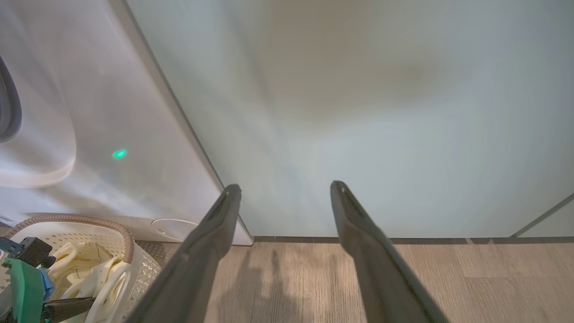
For the basket seen at [89, 221] versus the washing machine seen at [89, 111], closer to the camera is the washing machine.
The distance of the washing machine seen at [89, 111] from the basket seen at [89, 221] is about 27.1 cm.
The distance between the lens and the pale green cabinet seen at [381, 111] is 16.4 cm.
The photo places the point at [264, 168] at a depth of 22.6 cm.
Of the point at [440, 246] and the point at [394, 234], the one nearer the lens is the point at [394, 234].
